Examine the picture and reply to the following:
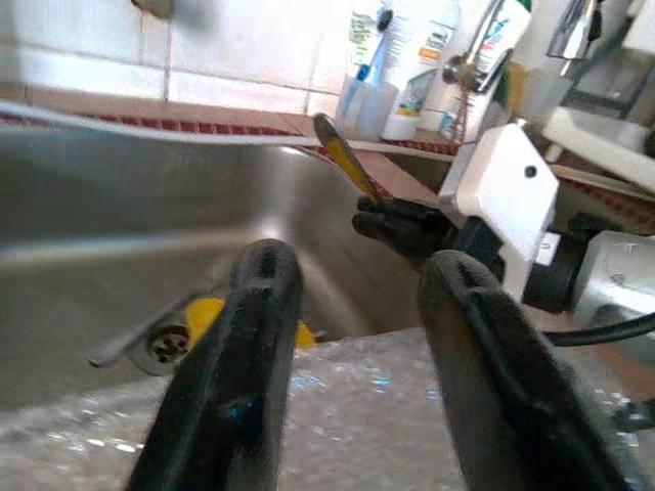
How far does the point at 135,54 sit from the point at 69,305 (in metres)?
0.276

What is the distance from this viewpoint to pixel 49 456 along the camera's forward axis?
5.09 inches

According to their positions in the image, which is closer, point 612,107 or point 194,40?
point 194,40

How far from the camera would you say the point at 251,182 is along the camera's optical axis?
50.2 centimetres

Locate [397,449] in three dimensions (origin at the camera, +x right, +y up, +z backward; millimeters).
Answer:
(27, -82, -165)

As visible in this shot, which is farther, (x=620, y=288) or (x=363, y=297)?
(x=363, y=297)

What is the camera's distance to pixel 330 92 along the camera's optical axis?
59.9 cm

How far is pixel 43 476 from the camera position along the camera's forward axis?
125 millimetres

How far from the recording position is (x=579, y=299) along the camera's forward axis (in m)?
0.201

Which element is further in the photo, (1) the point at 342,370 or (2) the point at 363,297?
(2) the point at 363,297

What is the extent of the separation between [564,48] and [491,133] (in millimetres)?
430

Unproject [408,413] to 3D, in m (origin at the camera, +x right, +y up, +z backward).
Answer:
(0.034, -0.074, -0.180)

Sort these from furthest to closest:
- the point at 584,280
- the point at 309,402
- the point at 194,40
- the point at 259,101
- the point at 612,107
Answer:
the point at 612,107, the point at 259,101, the point at 194,40, the point at 584,280, the point at 309,402

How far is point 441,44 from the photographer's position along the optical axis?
55.9 cm

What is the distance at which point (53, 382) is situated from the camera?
330 millimetres

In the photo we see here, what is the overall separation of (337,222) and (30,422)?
37.9cm

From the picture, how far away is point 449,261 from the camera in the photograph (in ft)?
0.315

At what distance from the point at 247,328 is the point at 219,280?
16.59 inches

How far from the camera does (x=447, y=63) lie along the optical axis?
2.208ft

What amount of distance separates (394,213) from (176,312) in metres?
0.278

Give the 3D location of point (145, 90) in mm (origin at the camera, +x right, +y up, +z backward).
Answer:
(-215, 180, -474)

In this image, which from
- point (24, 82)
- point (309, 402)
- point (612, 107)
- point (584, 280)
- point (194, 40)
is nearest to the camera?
point (309, 402)

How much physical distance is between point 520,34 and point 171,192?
1.862ft
